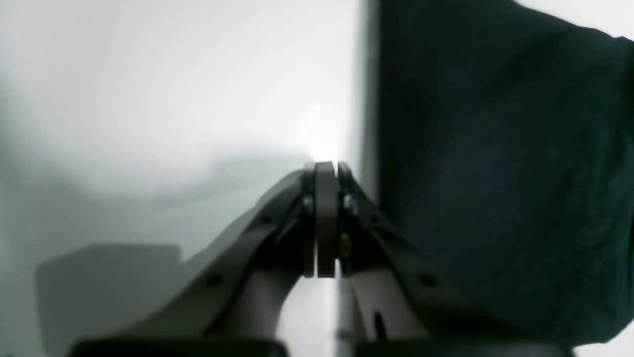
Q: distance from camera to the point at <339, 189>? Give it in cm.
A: 10.1 centimetres.
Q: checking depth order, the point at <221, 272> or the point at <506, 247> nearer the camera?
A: The point at <221, 272>.
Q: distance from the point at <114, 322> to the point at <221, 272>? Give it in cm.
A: 8.3 centimetres.
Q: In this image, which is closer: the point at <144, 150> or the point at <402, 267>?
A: The point at <402, 267>.
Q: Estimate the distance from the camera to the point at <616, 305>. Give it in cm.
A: 16.7 centimetres.
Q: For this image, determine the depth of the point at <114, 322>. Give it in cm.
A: 11.0 centimetres.
